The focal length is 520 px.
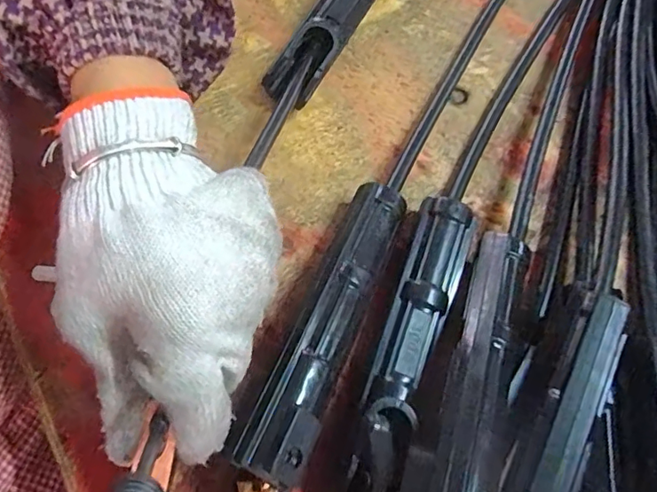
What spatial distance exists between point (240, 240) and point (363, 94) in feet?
0.585

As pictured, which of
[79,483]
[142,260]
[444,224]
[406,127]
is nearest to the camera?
[142,260]

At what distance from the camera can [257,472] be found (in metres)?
0.215

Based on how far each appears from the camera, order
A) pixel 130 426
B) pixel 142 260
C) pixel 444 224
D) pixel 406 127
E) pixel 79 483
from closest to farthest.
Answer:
pixel 142 260 < pixel 130 426 < pixel 79 483 < pixel 444 224 < pixel 406 127

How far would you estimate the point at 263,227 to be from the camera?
8.36 inches

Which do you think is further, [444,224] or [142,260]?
[444,224]

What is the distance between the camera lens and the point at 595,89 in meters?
0.353

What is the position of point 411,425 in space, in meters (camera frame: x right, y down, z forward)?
(0.035, 0.078, 0.245)

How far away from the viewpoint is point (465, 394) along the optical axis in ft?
0.781

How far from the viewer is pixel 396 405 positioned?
0.814 ft

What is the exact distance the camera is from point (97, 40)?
0.190m

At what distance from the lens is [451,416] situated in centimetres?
23.5

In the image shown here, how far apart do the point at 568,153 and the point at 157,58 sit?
260 mm

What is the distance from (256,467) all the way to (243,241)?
9.1 centimetres

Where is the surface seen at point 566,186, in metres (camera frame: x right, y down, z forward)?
(0.145, -0.038, 0.335)

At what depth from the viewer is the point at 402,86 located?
34.0 cm

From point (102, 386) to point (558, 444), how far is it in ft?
0.609

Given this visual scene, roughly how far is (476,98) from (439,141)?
4.5cm

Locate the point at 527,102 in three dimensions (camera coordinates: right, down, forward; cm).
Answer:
(13.0, -9.6, 34.9)

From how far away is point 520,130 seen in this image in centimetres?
34.2

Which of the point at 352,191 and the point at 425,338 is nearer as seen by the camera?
the point at 425,338

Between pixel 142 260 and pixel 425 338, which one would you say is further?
pixel 425 338

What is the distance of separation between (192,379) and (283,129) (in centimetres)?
18.2
